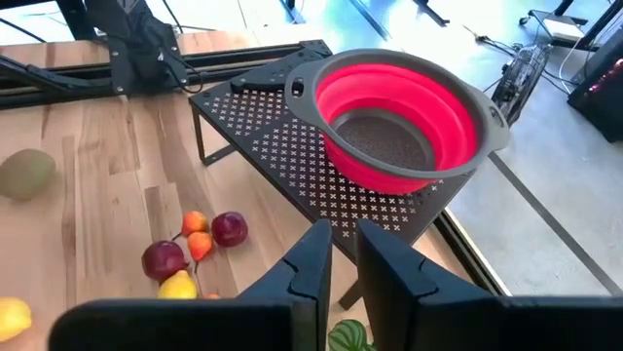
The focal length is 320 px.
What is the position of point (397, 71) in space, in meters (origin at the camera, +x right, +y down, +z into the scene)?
(0.101, -0.132, 0.401)

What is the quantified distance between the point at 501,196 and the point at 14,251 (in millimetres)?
1925

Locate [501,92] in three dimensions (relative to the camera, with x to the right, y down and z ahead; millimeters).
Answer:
(997, -451, 1697)

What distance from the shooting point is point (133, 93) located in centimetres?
55.9

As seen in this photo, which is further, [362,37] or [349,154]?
[362,37]

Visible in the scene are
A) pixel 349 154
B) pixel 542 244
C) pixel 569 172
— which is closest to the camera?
pixel 349 154

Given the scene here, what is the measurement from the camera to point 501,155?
1.918 metres

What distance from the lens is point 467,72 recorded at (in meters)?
2.436

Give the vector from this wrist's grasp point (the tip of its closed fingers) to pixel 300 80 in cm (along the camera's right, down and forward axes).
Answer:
(-2.9, -11.8, 22.3)

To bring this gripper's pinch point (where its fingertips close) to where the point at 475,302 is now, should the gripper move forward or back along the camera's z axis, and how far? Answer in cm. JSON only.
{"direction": "back", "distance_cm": 6.8}

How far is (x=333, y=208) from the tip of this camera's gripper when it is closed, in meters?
0.229

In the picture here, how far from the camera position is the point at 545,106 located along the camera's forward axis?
2323mm

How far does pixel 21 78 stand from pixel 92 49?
0.176 m

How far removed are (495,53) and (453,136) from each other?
2875mm

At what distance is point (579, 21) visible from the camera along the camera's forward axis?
2953mm

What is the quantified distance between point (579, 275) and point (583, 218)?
387mm

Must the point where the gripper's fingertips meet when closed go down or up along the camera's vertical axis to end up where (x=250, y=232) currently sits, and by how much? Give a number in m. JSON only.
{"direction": "down", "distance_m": 0.064}

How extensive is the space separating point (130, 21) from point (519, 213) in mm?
1863

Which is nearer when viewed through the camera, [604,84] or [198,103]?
[198,103]

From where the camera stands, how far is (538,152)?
1.995 metres

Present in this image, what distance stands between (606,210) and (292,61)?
7.102 feet

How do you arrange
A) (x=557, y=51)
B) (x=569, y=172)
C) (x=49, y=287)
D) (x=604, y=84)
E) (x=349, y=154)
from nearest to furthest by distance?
(x=349, y=154), (x=49, y=287), (x=569, y=172), (x=604, y=84), (x=557, y=51)

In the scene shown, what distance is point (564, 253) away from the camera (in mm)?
1559

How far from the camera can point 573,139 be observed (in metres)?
2.131

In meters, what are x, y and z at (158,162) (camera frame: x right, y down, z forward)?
(-0.253, -0.021, 0.497)

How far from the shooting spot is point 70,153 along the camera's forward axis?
480 millimetres

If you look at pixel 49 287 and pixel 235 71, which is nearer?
pixel 49 287
